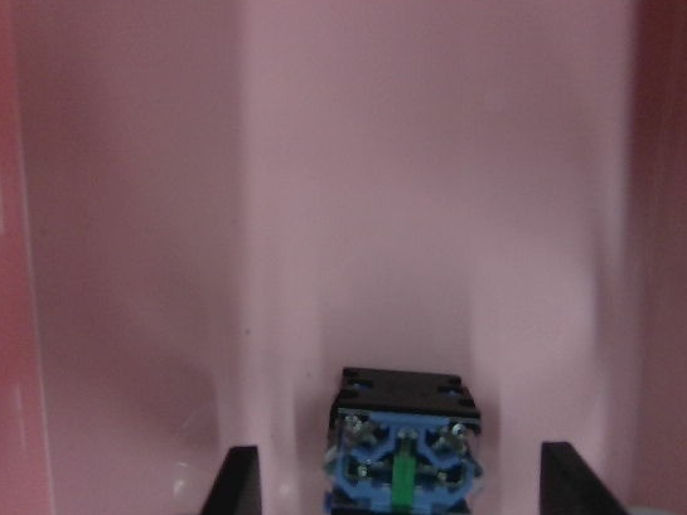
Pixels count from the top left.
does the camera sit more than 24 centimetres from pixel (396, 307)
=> no
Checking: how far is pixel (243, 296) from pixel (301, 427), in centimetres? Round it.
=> 4
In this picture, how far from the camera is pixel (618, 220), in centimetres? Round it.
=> 15
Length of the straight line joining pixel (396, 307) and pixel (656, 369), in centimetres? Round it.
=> 7
